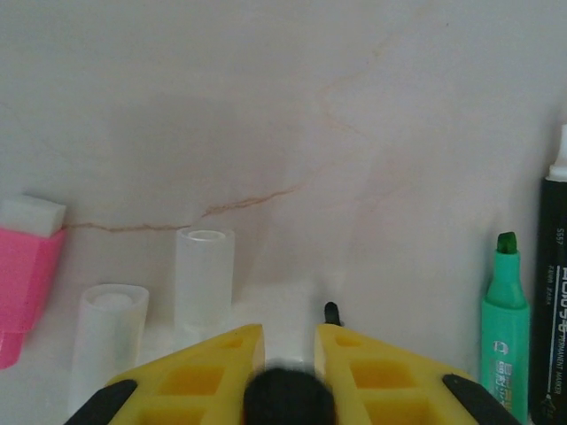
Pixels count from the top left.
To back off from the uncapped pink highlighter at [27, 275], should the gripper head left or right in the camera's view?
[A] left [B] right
B
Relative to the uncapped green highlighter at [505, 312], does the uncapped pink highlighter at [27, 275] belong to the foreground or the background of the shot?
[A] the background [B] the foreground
B
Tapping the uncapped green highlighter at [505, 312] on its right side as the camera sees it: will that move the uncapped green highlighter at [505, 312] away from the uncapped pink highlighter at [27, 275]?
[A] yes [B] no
B
